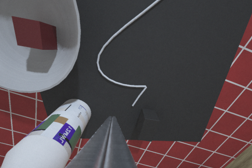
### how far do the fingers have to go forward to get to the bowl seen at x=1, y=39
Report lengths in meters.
0.104

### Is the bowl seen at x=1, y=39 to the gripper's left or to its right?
left

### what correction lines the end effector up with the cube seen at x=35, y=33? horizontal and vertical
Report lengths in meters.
0.108 to the left; 0.085 up

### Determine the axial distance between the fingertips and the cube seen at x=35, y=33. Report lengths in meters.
0.073

